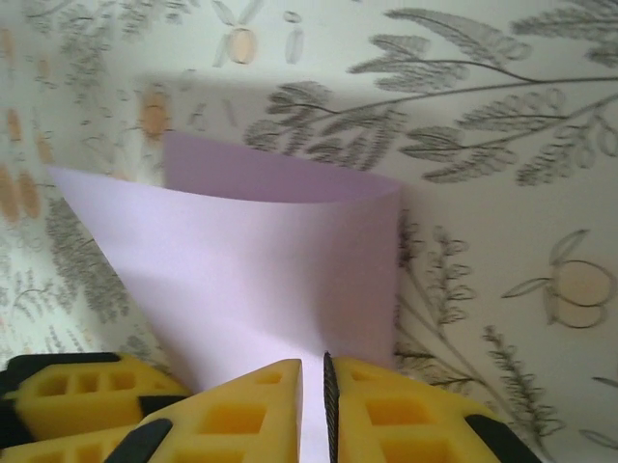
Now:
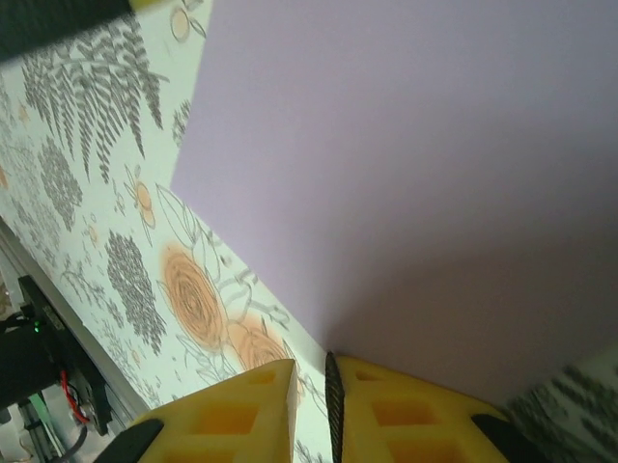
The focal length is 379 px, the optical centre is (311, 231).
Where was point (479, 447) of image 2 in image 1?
on the gripper
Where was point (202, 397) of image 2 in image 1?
on the gripper
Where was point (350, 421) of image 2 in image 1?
on the gripper
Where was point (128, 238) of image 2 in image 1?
out of view
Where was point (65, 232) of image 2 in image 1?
out of view
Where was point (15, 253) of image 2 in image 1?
out of view
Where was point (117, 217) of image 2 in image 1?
out of view
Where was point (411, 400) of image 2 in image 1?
on the gripper
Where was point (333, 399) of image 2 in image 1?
on the gripper
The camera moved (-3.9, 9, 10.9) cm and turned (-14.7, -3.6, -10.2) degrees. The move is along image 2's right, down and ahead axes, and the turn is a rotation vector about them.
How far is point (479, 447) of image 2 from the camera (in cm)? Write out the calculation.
Same point in image 1: it moves with the camera, so can't triangulate
Depth by eye ≈ 5.5 cm
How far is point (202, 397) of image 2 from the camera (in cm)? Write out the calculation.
Same point in image 1: it moves with the camera, so can't triangulate
Depth by eye ≈ 7.0 cm
